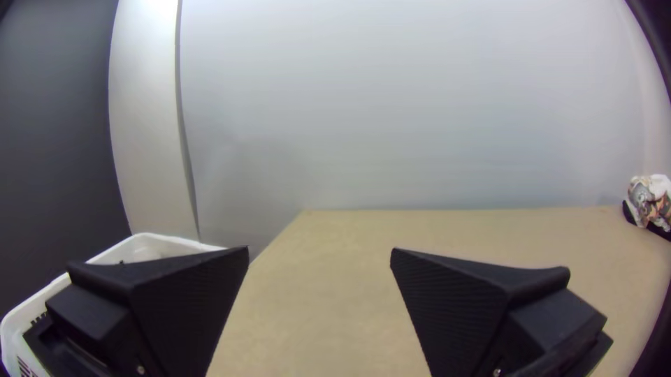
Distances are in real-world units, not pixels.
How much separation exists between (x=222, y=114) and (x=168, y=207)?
1.486 ft

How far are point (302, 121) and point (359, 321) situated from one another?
1.507 feet

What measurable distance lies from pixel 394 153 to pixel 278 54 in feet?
1.200

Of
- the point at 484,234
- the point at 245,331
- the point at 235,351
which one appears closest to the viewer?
the point at 235,351

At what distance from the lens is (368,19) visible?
17.17 inches

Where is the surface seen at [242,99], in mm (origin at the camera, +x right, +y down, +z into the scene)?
(-197, -243, 569)

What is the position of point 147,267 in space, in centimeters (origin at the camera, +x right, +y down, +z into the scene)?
(-4.9, 2.1, 5.4)

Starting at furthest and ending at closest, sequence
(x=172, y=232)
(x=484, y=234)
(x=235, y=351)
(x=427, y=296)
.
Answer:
(x=172, y=232) > (x=484, y=234) > (x=235, y=351) > (x=427, y=296)

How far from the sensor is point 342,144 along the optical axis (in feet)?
1.801

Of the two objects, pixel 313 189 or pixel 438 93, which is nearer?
pixel 438 93

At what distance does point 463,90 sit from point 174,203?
0.961m

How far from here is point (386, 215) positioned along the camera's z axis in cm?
43.8

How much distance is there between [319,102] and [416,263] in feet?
1.662

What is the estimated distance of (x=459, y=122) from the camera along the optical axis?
0.468 m

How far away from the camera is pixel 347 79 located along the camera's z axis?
19.60 inches

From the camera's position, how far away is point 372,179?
1.834 ft

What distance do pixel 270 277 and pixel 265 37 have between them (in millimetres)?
543

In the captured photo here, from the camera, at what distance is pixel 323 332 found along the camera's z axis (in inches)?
8.00

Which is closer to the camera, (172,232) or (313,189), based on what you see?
(313,189)

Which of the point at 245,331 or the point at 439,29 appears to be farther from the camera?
the point at 439,29

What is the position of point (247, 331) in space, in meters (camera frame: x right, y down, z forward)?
(-0.072, 0.138, 0.206)

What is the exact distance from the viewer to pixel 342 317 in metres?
0.221

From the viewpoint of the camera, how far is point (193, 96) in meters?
0.603
